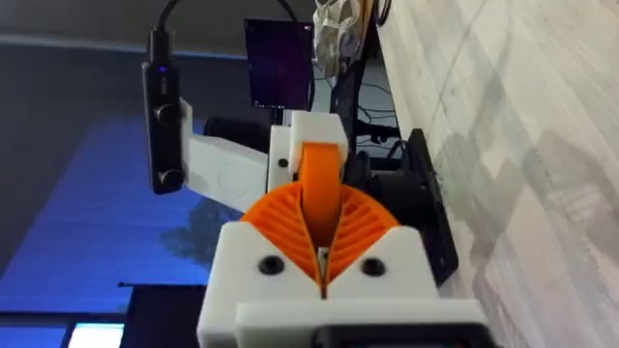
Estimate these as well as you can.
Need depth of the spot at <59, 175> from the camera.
242 centimeters
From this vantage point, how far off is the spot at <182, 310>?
166 centimeters
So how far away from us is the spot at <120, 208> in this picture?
234 centimeters
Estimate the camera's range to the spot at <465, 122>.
36 centimeters
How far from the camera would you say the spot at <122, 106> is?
280 centimeters
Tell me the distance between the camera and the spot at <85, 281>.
207 centimeters
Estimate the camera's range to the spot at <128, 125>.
270 centimeters
